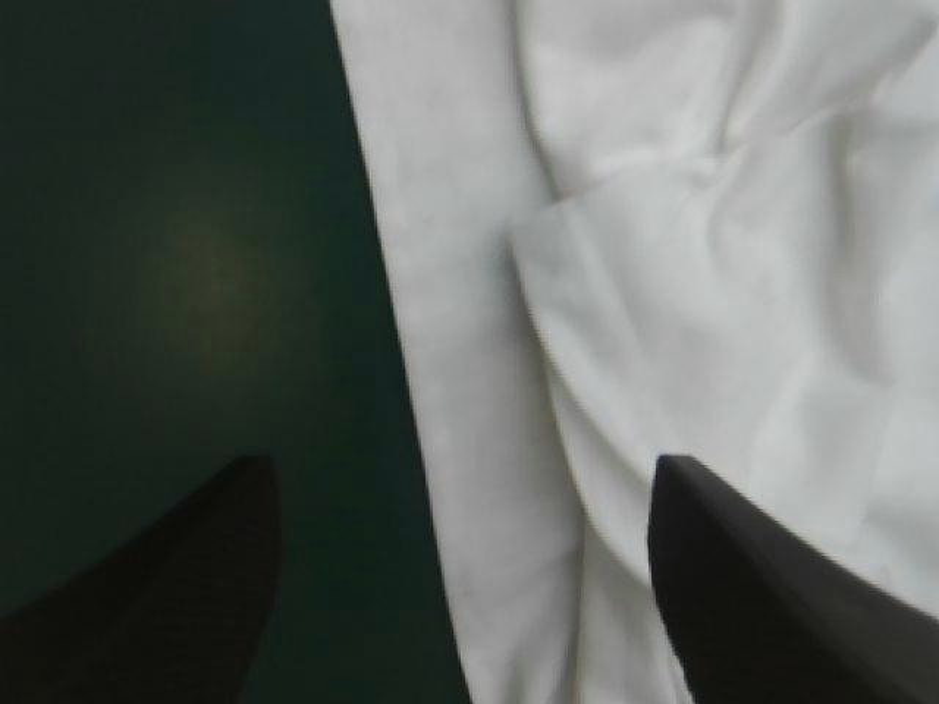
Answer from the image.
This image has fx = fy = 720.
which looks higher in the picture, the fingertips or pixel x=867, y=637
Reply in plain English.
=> The fingertips are higher in the picture.
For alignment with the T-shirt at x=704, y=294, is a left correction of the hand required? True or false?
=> False.
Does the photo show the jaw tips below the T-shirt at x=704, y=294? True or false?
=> True.
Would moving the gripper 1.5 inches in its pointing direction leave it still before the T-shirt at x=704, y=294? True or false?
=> True.
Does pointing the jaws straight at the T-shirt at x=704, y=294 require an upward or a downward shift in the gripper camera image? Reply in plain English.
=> Move up in the image.
